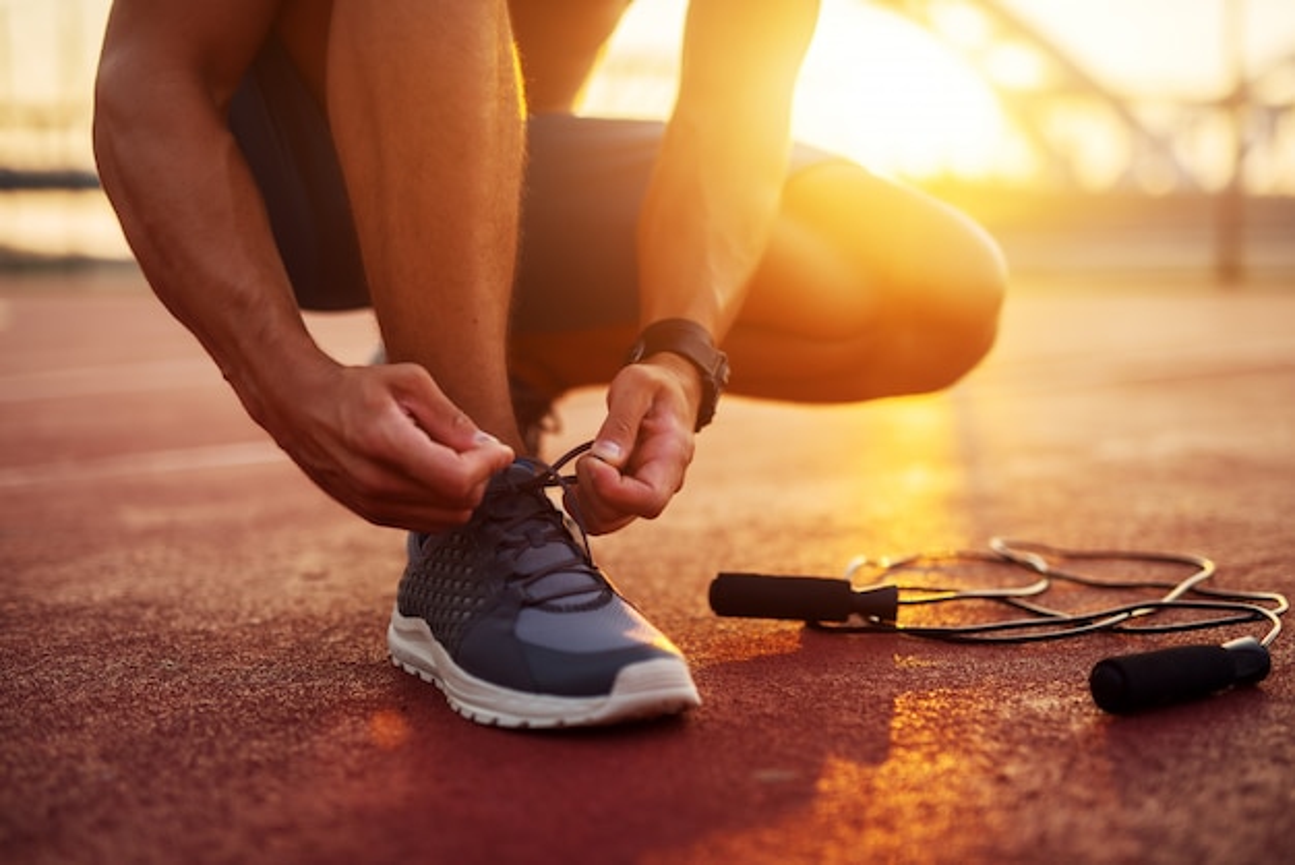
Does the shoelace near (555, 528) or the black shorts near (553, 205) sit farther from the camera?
black shorts
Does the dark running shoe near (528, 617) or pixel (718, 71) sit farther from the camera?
pixel (718, 71)
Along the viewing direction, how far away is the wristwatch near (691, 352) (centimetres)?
145.4
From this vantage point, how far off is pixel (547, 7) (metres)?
1.781
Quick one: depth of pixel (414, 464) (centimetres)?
128.6
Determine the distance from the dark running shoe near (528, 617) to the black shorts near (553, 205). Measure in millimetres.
519
